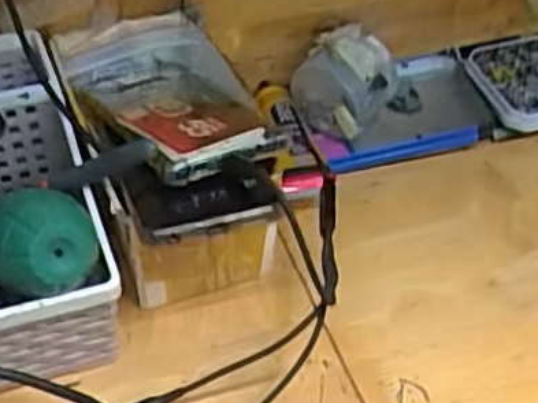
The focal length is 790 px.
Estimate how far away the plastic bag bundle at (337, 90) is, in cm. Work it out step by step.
Edges: (375, 35), (311, 127)
Actual size: about 8.3 cm
Size in pixels = sqrt((375 - 311)^2 + (127 - 35)^2) = 112 px
Distance from the camera = focal length * actual size / size in pixels = 790 * 8.3 / 112 = 58.5 cm
